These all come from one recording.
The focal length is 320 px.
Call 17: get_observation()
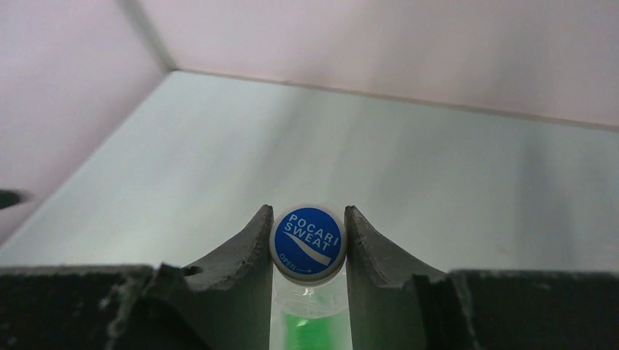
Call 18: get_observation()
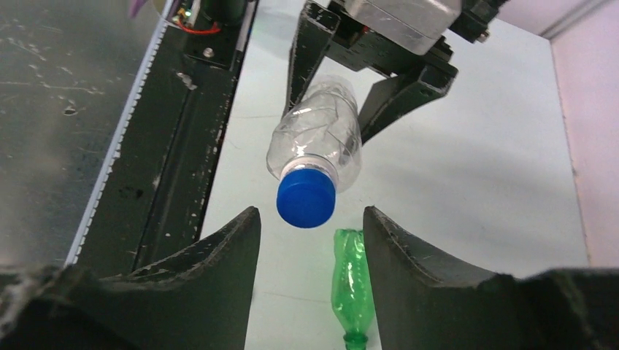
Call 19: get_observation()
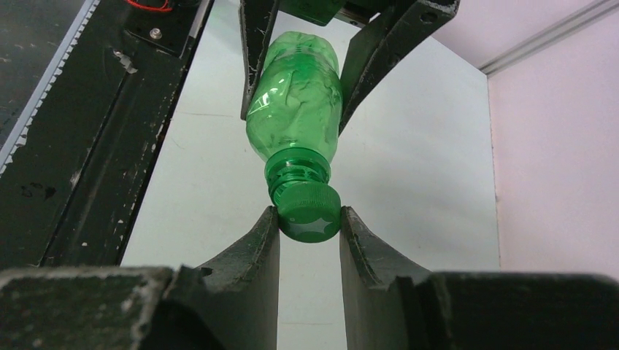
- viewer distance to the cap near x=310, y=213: 13 centimetres.
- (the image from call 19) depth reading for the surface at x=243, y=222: 42 centimetres.
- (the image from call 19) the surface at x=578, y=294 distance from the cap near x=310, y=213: 10 centimetres.
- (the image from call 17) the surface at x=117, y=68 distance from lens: 77 centimetres.
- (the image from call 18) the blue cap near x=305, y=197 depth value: 15 centimetres.
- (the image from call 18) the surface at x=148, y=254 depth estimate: 38 centimetres.
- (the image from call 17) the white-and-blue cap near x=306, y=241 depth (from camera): 11 centimetres.
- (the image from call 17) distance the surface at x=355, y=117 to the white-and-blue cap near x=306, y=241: 56 centimetres.
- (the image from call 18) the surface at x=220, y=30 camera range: 49 centimetres.
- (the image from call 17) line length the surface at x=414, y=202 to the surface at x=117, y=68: 77 centimetres.
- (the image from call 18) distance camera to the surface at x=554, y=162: 66 centimetres.
